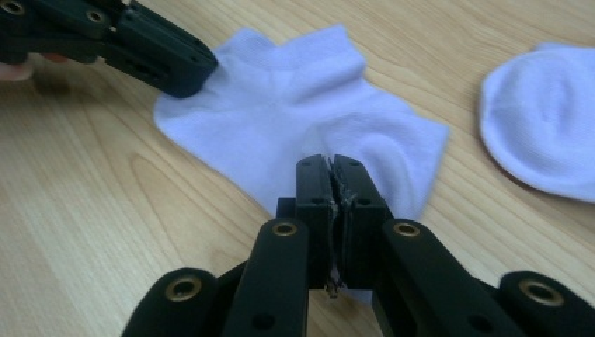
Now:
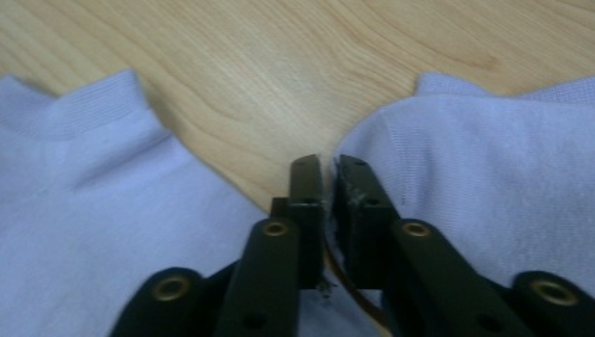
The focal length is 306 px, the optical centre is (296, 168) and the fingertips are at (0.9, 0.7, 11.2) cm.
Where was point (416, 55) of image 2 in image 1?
[531, 34]
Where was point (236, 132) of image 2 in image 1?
[400, 73]
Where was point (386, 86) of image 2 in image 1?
[510, 52]
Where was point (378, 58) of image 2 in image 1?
[500, 34]
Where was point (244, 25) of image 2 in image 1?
[395, 9]
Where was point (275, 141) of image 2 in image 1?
[431, 80]
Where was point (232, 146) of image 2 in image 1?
[399, 82]
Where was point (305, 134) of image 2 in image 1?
[453, 77]
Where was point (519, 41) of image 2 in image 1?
out of view
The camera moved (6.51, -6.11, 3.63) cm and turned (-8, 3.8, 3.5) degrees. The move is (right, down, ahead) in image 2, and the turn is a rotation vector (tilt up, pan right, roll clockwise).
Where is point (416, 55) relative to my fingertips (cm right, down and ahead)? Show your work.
Same point in image 1: (531, 34)
Lens distortion: small
Without the rotation = (531, 34) rotated by (8, -3.8, -3.5) degrees = (507, -27)
Shift in x = 507 − 416 = 91 px
Pixels from centre = 507 − 296 = 211 px
Depth = (focal length × move right − pixels from centre × move ahead) ÷ shift = (306 × 6.51 − 211 × 3.63) ÷ 91 = (1992.06 − 765.93) ÷ 91 = 1226.13 ÷ 91 = 13.5 cm
Right of the camera = (x − centre x) × depth ÷ focal length = (416 − 296) × 13.5 ÷ 306 = 5.3 cm
Down from the camera = (y − centre y) × depth ÷ focal length = (55 − 168) × 13.5 ÷ 306 = -5.0 cm
From the fingertips = (right, down, depth) − fingertips = (5.3, -5.0, 13.5) − (0.9, 0.7, 11.2) = (4.4, -5.7, 2.3) cm
Between the fingers? no
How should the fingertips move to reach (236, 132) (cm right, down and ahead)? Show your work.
Same point in image 1: (400, 73)
Lens distortion: small
Without the rotation = (400, 73) rotated by (8, -3.8, -3.5) degrees = (375, 20)
Shift in x = 375 − 236 = 139 px
Pixels from centre = 375 − 296 = 79 px
Depth = (focal length × move right − pixels from centre × move ahead) ÷ shift = (306 × 6.51 − 79 × 3.63) ÷ 139 = (1992.06 − 286.77) ÷ 139 = 1705.29 ÷ 139 = 12.3 cm
Right of the camera = (x − centre x) × depth ÷ focal length = (236 − 296) × 12.3 ÷ 306 = -2.4 cm
Down from the camera = (y − centre y) × depth ÷ focal length = (132 − 168) × 12.3 ÷ 306 = -1.4 cm
From the fingertips = (right, down, depth) − fingertips = (-2.4, -1.4, 12.3) − (0.9, 0.7, 11.2) = (-3.3, -2.1, 1.1) cm
Between the fingers? no
